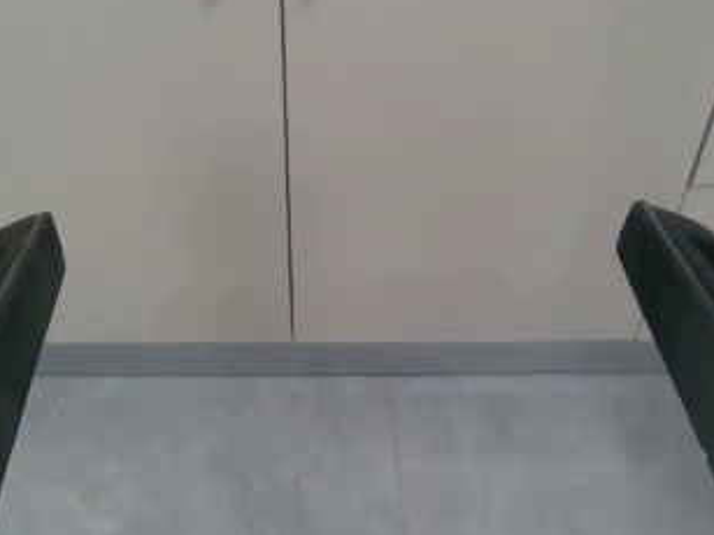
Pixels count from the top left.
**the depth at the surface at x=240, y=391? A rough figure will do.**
Around 101 cm.

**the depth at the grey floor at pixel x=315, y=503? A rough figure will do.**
Around 87 cm.

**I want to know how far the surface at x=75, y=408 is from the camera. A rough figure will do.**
Around 97 cm.

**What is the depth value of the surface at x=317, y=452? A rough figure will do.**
Around 93 cm.

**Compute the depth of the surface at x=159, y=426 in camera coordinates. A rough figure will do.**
Around 95 cm.

